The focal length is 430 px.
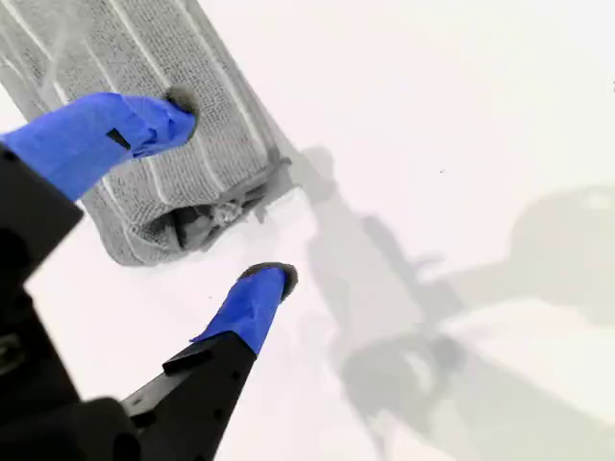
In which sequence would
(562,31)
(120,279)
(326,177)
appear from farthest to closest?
(120,279) > (326,177) > (562,31)

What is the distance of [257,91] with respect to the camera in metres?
0.196

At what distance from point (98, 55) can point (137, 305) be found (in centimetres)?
14.2

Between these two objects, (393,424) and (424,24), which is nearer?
(424,24)

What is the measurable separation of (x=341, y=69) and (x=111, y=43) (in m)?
0.115

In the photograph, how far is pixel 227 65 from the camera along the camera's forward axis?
0.195m

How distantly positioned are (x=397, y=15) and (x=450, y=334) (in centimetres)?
13.8

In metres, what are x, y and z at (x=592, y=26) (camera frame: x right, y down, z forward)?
(0.096, -0.070, 0.148)

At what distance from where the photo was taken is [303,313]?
225mm

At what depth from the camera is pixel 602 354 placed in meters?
0.177

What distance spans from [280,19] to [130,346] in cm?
21.4

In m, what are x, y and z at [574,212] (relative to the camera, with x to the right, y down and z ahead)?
(0.102, -0.007, 0.169)

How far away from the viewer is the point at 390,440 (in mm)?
227

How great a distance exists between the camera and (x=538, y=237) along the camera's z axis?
176mm

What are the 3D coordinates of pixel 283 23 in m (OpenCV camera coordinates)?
(-0.011, -0.086, 0.182)

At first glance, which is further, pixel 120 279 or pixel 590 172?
pixel 120 279

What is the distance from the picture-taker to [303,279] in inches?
8.62

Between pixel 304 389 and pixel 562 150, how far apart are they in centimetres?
17.1

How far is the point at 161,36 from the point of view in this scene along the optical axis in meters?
0.199

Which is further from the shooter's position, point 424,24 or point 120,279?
point 120,279

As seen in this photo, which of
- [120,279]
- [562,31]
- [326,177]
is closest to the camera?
[562,31]

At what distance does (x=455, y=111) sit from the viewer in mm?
172

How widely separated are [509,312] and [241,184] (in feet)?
0.429
